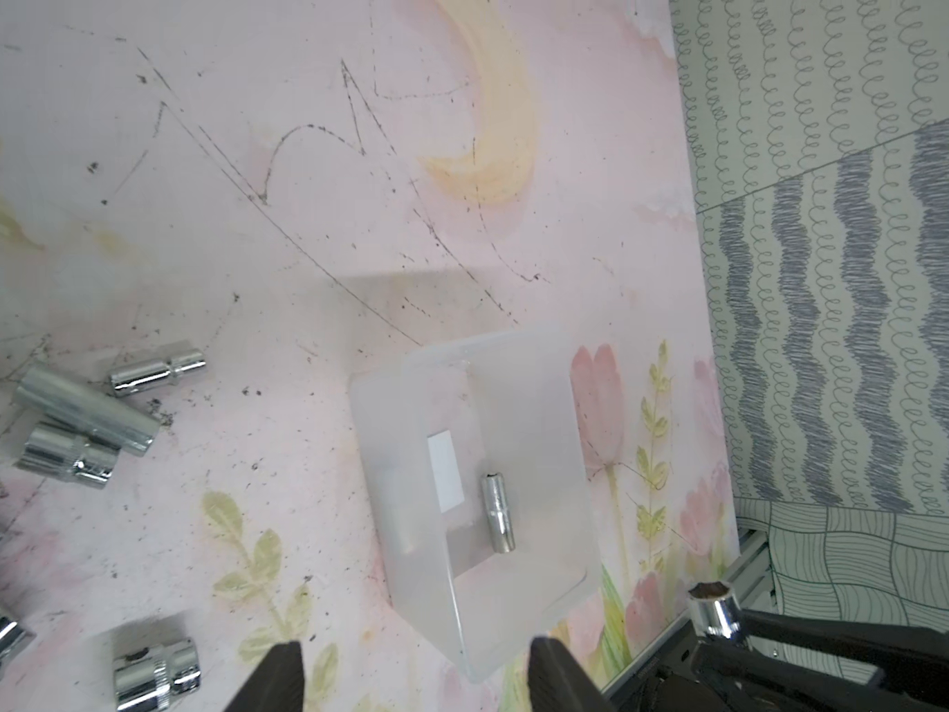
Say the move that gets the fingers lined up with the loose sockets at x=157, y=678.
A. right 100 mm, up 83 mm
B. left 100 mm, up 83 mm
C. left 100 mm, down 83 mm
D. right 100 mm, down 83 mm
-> C. left 100 mm, down 83 mm
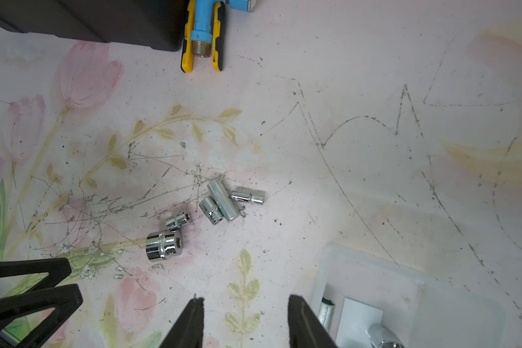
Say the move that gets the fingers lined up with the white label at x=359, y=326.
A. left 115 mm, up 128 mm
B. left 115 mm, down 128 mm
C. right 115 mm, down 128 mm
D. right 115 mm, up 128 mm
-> C. right 115 mm, down 128 mm
